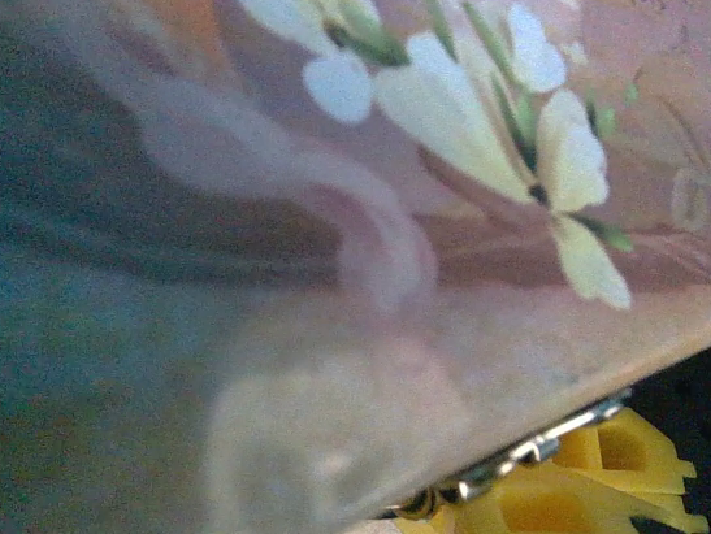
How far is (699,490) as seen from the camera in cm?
12.0

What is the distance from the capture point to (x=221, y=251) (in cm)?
4.7

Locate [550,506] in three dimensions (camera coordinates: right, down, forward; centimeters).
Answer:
(2.6, 3.2, 6.7)

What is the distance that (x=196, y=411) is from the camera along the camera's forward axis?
4.3 centimetres

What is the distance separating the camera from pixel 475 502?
6.4 centimetres

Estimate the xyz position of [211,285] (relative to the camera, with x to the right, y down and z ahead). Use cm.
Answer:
(-1.3, 0.2, 4.6)

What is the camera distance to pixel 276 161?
0.051 meters

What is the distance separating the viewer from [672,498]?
0.339 feet

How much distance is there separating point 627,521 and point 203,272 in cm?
5.7

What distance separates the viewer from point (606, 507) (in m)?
0.063

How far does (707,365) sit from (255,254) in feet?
0.435

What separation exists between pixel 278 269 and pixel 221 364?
0.41 inches

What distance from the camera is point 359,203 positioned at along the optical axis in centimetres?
5.5

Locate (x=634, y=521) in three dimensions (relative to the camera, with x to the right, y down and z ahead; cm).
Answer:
(3.4, 3.1, 5.9)

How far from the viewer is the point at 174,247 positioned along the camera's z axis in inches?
1.81
